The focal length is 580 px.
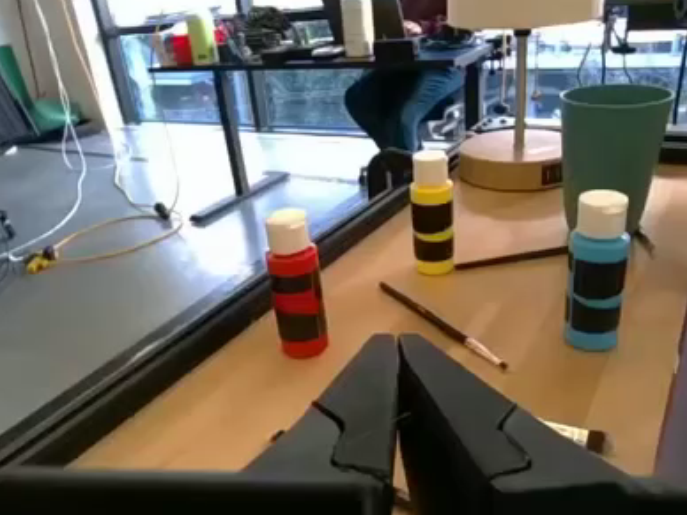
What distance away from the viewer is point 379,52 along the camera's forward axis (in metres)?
2.092

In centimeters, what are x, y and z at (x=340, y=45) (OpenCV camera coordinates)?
(-1.2, -86.2, 232.3)

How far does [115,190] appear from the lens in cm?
356.3

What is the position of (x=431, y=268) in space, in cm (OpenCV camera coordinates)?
(7.2, 0.9, 47.5)

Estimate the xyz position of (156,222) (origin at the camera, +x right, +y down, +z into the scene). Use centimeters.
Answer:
(-99.2, -18.8, 302.7)

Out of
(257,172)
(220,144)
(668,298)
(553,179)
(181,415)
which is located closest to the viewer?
(181,415)

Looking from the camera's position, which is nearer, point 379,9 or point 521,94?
point 521,94

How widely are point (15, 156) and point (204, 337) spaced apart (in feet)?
16.581

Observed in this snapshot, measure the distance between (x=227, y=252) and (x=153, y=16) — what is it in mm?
2857

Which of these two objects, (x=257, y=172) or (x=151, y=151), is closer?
(x=257, y=172)

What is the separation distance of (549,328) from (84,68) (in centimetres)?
505.6

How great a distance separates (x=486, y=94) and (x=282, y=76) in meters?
2.161

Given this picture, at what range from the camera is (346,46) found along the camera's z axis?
2.198 meters

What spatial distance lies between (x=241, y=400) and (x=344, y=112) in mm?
3858

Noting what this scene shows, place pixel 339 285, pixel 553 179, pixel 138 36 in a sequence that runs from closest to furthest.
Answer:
1. pixel 339 285
2. pixel 553 179
3. pixel 138 36

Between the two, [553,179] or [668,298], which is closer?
[668,298]

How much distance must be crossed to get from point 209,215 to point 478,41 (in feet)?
5.192

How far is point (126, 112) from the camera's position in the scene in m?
4.920

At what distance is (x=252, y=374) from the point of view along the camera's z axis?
381 mm

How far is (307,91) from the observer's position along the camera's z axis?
162.75 inches

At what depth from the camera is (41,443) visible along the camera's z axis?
31.8 cm

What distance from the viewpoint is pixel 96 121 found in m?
4.847

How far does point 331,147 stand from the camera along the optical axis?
13.013ft
